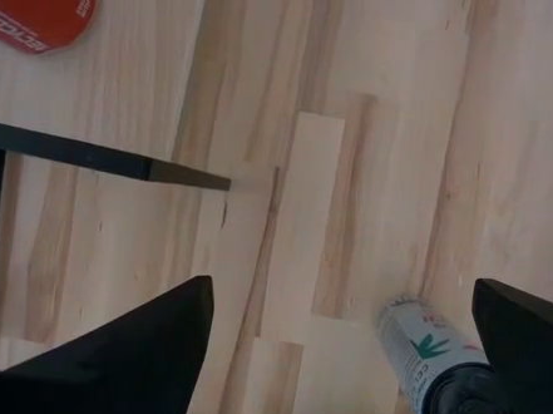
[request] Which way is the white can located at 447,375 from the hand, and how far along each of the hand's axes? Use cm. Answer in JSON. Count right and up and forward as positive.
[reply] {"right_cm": 5.7, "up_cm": -8.9, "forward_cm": 7.7}
